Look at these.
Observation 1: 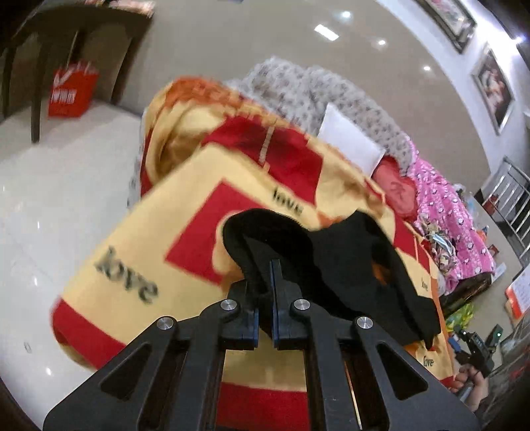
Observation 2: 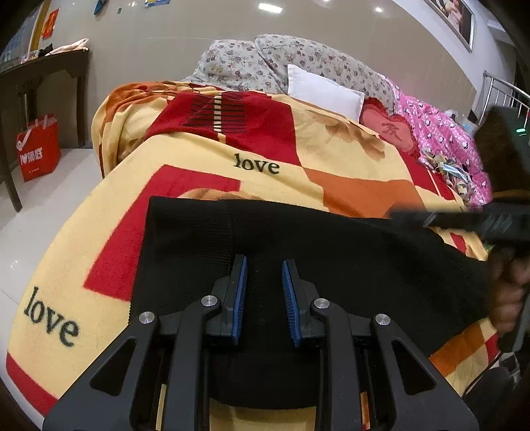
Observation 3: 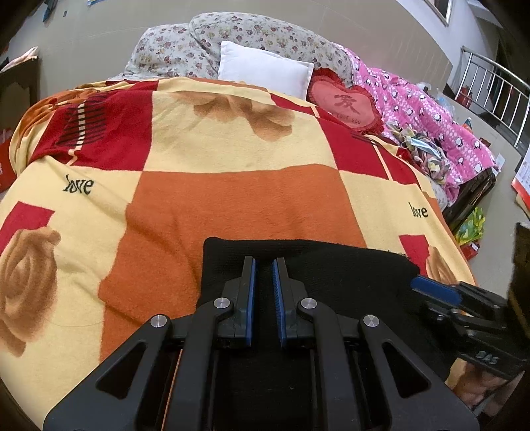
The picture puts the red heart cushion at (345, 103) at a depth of 75.9 cm.
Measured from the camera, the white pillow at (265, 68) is 64.6 cm away.
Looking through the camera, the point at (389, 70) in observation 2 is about 100.9 cm away.
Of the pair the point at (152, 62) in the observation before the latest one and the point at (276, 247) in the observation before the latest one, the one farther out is the point at (152, 62) in the observation before the latest one.
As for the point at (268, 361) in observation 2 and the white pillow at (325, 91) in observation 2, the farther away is the white pillow at (325, 91) in observation 2.
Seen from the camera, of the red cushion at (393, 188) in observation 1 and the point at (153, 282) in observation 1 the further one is the red cushion at (393, 188) in observation 1.
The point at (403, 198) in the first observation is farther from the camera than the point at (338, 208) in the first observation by 54.9 cm.
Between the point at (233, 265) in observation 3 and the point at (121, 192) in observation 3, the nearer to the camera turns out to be the point at (233, 265) in observation 3.
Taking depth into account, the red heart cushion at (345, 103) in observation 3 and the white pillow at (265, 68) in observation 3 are 38.2 cm apart.
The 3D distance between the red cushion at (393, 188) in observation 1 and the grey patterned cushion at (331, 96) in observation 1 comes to 60.0 cm.
